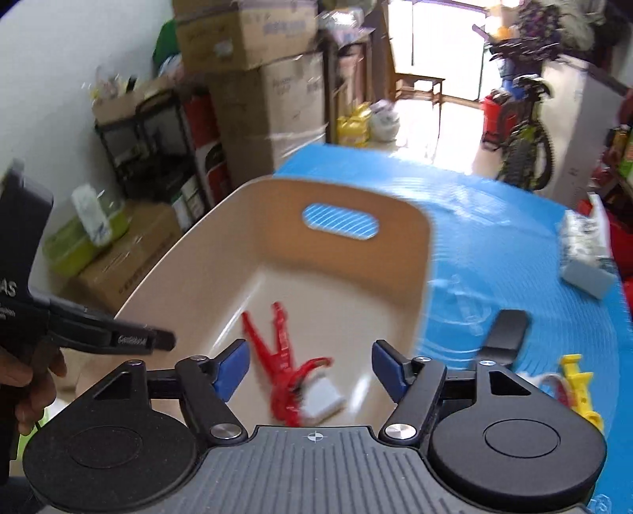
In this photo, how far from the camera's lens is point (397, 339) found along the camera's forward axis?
0.927 feet

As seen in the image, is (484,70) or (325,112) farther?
(484,70)

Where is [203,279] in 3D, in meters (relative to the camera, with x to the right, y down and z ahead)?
(-0.110, 0.002, 0.276)

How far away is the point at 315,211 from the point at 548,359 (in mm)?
389

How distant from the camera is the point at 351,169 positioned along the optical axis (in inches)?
21.07

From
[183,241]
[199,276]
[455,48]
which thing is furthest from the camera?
[455,48]

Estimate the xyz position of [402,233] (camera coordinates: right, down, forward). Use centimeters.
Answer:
(8.5, -4.3, 27.9)

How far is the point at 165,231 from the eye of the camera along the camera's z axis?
913 mm

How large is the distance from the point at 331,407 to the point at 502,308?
0.785 ft

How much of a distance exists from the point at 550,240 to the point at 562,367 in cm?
25.1

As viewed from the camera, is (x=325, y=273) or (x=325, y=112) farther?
(x=325, y=112)

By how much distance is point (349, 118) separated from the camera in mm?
1399

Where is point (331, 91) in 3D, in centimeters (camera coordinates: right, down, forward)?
(6.7, -83.1, 113.1)

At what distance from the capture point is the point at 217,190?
1166mm

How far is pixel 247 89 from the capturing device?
0.797 m

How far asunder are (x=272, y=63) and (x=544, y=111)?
158.1 centimetres

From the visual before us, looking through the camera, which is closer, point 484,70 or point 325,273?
point 325,273

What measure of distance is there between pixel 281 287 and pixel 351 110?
5.077ft

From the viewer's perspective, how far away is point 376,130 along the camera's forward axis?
5.233 ft

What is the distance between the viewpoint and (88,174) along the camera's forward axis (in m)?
0.853

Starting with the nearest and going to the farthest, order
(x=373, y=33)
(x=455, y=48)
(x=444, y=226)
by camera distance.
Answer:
(x=444, y=226)
(x=373, y=33)
(x=455, y=48)

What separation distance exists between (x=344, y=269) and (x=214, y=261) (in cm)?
14.7

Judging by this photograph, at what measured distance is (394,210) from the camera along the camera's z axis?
27.4 cm
